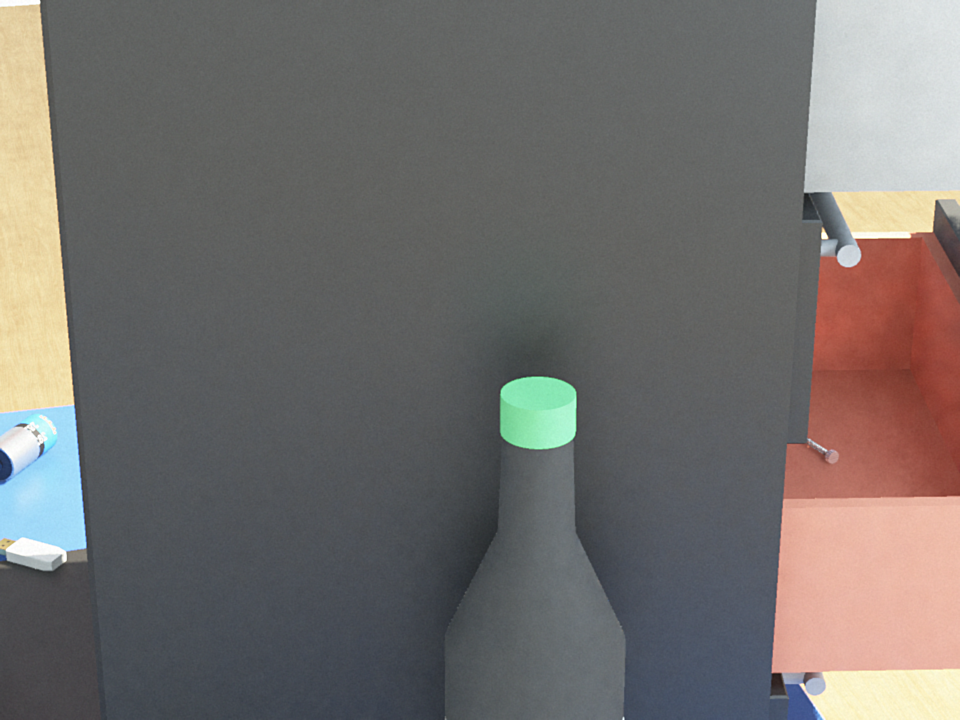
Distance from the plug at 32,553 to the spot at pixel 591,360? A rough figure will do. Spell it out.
Twenty-one inches.
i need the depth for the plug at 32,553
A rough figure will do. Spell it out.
Fifty-three inches.
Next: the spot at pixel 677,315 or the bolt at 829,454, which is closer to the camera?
The spot at pixel 677,315.
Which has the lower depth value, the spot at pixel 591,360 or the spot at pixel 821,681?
The spot at pixel 591,360.
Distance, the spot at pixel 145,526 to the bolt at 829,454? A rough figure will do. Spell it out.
Sixteen inches.
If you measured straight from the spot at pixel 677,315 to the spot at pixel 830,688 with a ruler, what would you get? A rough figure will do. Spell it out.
Seventy-eight inches.
